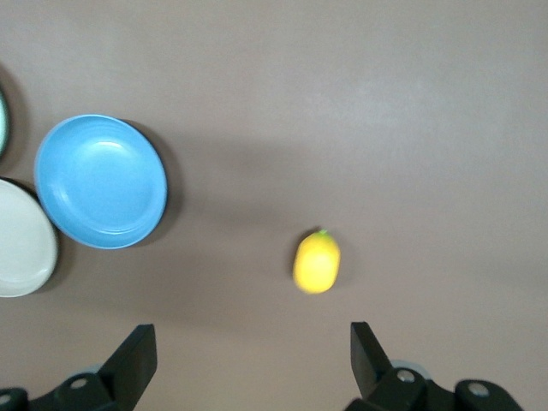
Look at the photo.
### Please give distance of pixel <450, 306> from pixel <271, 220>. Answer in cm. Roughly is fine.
30 centimetres.

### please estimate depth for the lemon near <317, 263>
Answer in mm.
432 millimetres.

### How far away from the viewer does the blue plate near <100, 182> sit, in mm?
500 millimetres.

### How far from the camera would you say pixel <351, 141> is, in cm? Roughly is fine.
45 centimetres.

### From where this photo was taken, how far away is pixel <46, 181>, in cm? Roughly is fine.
49 centimetres.

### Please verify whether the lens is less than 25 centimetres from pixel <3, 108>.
No.

